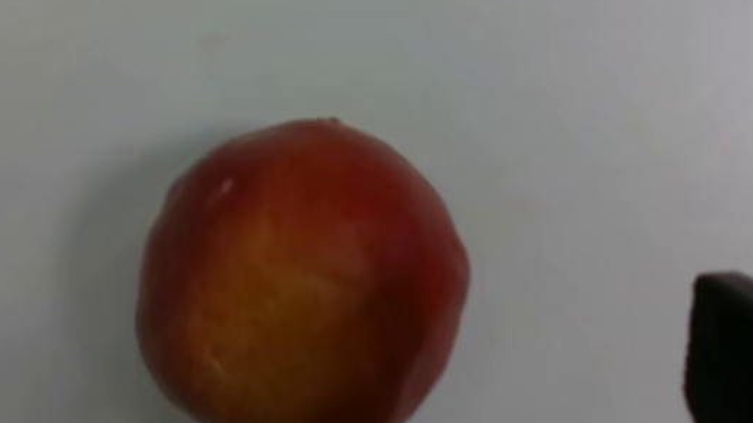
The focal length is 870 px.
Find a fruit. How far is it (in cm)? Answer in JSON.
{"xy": [303, 290], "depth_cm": 17.3}
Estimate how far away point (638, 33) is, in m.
0.235
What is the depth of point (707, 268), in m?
0.232
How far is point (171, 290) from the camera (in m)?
0.178
